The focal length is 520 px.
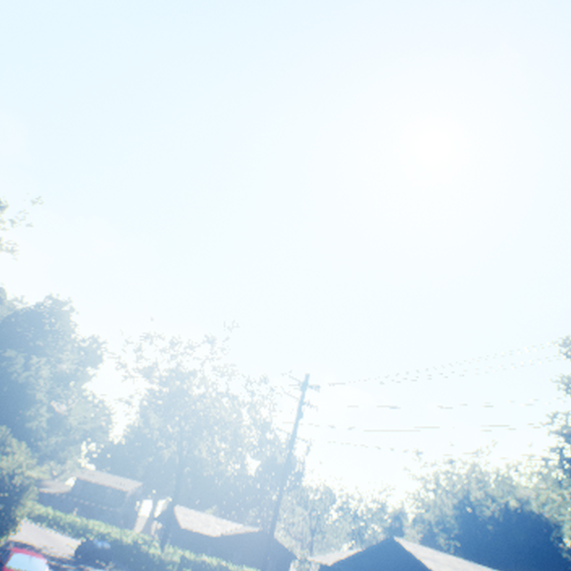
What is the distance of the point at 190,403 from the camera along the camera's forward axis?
165 ft

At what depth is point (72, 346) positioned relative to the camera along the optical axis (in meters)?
70.5

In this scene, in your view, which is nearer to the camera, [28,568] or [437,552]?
[28,568]

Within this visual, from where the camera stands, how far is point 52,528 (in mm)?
72034

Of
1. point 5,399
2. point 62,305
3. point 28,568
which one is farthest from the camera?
point 62,305

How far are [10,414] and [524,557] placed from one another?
61.3 m

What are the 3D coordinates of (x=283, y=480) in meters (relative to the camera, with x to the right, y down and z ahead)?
(-0.15, 8.79, 23.35)

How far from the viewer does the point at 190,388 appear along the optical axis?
174ft

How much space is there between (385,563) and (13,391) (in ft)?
157

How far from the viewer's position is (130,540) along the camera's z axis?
48537mm

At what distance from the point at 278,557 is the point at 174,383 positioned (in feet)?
89.1

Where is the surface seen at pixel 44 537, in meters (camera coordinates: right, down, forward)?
(-24.81, 25.89, 52.90)

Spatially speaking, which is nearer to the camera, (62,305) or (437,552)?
(437,552)

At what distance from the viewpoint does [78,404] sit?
68.4 m

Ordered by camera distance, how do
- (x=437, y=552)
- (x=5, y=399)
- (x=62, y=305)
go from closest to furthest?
(x=437, y=552) → (x=5, y=399) → (x=62, y=305)

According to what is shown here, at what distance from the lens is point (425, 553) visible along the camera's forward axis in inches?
1240

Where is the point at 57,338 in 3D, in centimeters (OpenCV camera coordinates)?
(-3097, 716, 6974)

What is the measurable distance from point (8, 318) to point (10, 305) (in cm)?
355

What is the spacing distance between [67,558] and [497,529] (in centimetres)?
4601

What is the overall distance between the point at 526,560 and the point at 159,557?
41592 millimetres

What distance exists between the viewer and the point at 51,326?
6984cm

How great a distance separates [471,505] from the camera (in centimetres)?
6159

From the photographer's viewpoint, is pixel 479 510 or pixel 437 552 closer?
pixel 437 552
